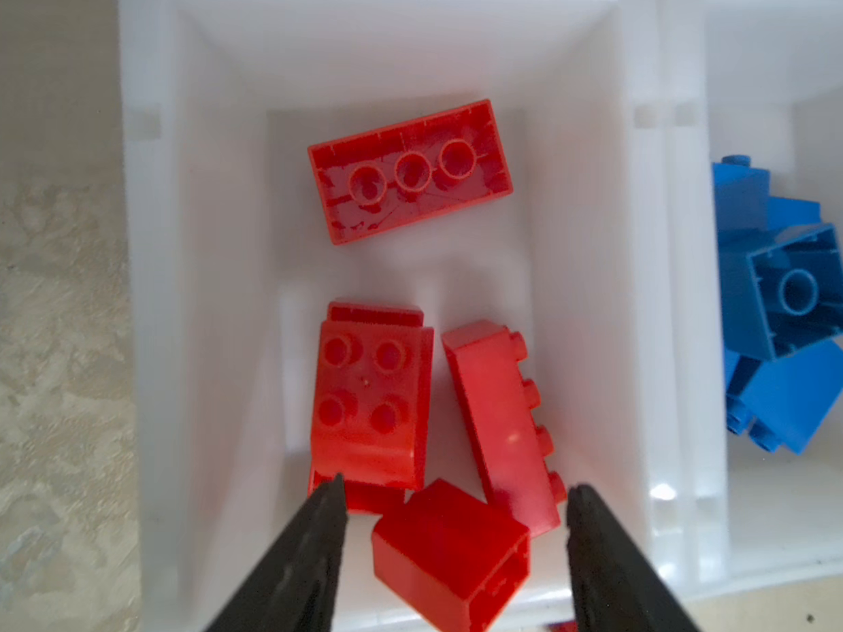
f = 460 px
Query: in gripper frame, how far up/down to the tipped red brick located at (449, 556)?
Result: 4.2 centimeters down
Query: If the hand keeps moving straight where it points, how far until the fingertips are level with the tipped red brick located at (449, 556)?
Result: around 1.8 centimeters
